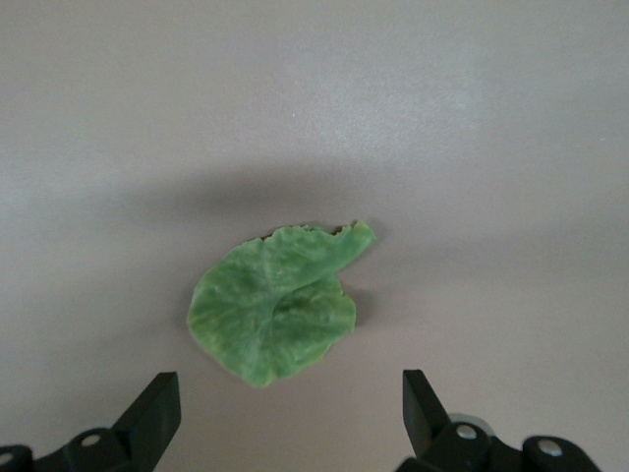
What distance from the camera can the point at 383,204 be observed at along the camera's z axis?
0.857 feet

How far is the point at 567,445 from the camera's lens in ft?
0.31

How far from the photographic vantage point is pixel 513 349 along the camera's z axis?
283mm

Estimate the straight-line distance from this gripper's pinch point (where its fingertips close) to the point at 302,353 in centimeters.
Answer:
12.0

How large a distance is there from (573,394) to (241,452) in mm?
264

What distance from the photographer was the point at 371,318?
27.9cm

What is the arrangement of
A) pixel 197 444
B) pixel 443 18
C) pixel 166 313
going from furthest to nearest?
1. pixel 197 444
2. pixel 166 313
3. pixel 443 18

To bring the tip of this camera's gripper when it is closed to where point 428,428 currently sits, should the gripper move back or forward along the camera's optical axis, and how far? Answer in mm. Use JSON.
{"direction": "back", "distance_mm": 50}

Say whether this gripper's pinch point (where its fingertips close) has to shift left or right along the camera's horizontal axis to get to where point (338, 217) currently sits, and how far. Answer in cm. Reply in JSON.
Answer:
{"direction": "right", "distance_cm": 2.6}

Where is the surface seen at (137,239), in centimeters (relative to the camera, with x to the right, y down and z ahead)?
(-12.6, 0.1, 26.6)

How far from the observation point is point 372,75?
244 mm

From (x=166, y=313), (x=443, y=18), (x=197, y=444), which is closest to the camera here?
(x=443, y=18)

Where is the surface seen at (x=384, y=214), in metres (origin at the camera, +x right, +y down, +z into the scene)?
(0.047, -0.016, 0.263)

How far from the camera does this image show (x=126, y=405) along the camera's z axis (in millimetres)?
293

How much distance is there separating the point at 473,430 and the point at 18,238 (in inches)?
12.05

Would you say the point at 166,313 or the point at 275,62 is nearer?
the point at 275,62

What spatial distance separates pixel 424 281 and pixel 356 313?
0.05 meters

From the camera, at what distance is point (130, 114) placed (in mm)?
249

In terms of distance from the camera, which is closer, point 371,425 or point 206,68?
point 206,68

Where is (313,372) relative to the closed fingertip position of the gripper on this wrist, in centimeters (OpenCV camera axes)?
(0.8, 4.2, 12.3)

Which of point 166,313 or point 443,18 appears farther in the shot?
point 166,313

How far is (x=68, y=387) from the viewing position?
29.0 centimetres

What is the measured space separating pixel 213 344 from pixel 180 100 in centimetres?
17.2

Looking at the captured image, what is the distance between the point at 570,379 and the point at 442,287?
127 millimetres

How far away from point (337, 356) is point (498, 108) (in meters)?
0.21

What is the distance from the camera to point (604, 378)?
288 mm

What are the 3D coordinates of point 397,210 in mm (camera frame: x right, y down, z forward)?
(56, -18, 262)
